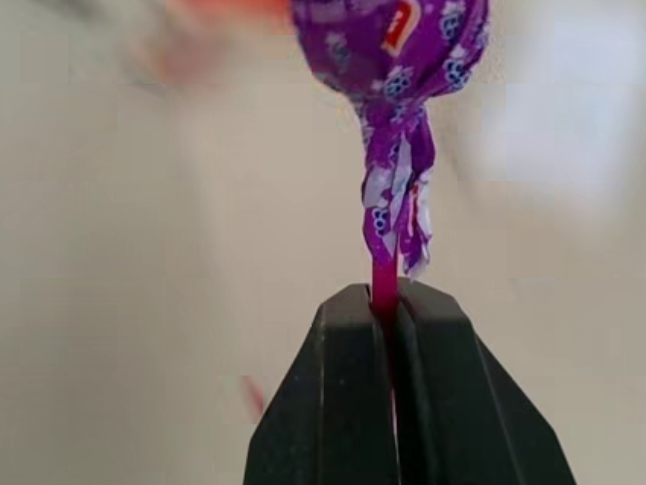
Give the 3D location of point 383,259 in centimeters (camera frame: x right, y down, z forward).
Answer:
(0.9, 0.3, 9.2)

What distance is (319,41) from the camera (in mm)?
91

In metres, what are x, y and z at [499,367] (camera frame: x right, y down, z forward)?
(0.021, 0.015, 0.070)

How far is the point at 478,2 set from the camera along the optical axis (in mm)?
91

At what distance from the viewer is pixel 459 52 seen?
9.1 centimetres

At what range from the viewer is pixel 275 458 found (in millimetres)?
62

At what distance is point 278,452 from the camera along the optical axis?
6.2 centimetres

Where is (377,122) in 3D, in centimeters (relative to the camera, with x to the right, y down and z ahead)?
(0.9, -1.9, 9.3)

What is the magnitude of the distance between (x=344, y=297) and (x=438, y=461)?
3.4 centimetres

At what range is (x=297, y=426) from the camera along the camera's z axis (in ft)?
0.211

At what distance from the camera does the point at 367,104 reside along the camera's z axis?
0.093 m

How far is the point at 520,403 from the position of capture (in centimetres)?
6.6

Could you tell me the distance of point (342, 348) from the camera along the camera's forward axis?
0.240ft

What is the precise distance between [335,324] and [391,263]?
1.7cm
